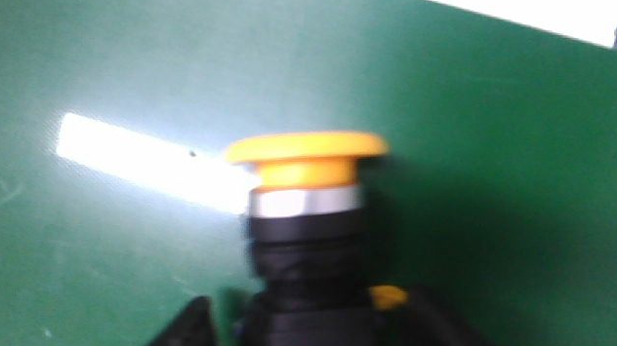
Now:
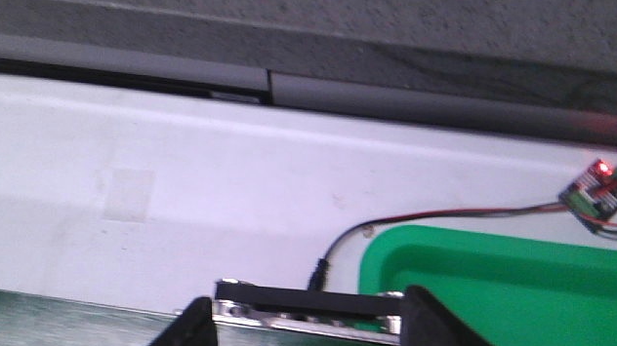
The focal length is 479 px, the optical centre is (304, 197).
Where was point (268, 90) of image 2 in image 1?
out of view
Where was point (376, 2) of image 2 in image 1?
out of view
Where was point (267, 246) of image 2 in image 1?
out of view
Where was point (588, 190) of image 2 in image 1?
out of view
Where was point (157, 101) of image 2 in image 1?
out of view
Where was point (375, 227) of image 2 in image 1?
out of view
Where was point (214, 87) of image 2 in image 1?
out of view
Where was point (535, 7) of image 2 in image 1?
out of view
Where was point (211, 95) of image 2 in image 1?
out of view
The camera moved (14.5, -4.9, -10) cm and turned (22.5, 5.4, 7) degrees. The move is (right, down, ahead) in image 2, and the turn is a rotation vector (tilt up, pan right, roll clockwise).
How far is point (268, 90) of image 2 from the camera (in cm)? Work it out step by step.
Match in image 1: out of view, so can't triangulate
Estimated depth ≈ 37.9 cm
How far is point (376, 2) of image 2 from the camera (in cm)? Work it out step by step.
Match in image 1: out of view, so can't triangulate
Estimated depth ≈ 30.1 cm
